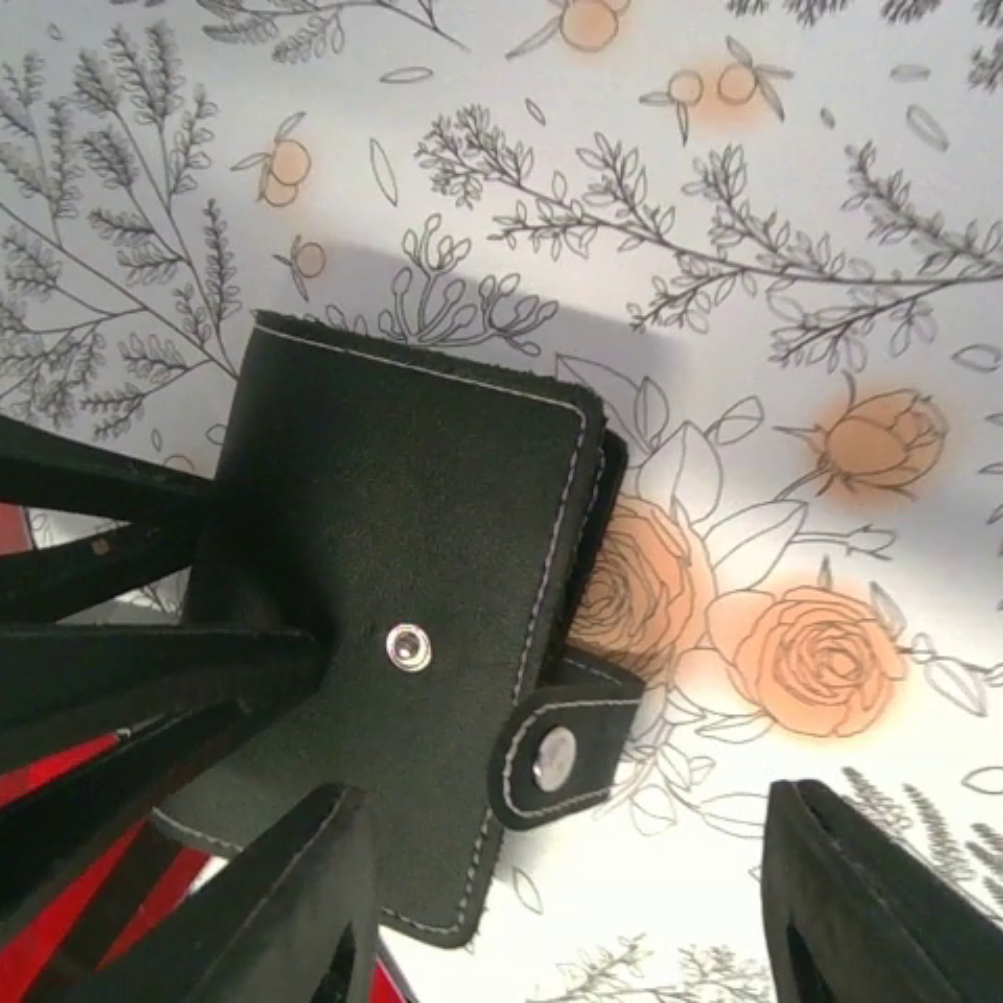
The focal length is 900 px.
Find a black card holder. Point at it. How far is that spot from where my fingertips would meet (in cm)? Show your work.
Where the fingertips would meet: at (582, 828), depth: about 9.5 cm
Black card holder: at (421, 469), depth: about 15.7 cm
Forward = object depth - fingertip depth = 15.7 - 9.5 = 6.2 cm
Right of the fingertips: about -2.7 cm
Down from the fingertips: about -4.1 cm
Straight-line distance = sqrt(forward^2 + right^2 + down^2) = sqrt(6.2^2 + (-2.7)^2 + (-4.1)^2) = 7.9 cm
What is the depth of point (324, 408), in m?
0.163
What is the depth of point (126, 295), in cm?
19.5
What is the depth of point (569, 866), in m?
0.173
